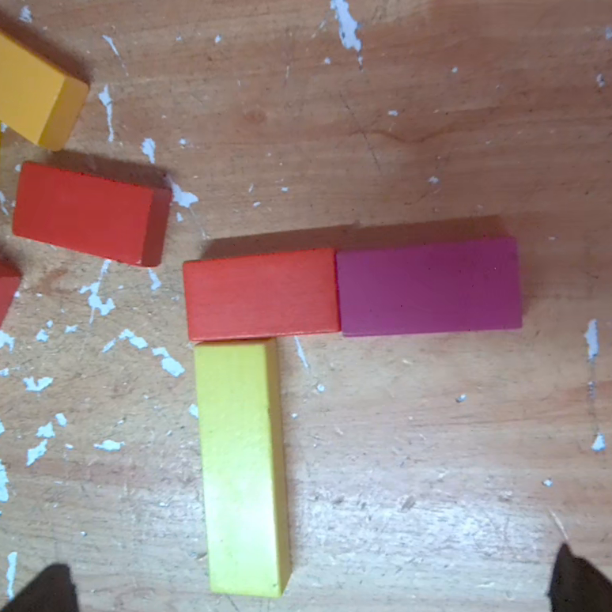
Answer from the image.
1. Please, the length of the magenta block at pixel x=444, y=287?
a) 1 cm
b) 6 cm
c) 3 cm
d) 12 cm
b
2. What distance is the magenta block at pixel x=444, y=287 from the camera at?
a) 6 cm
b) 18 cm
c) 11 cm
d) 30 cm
b
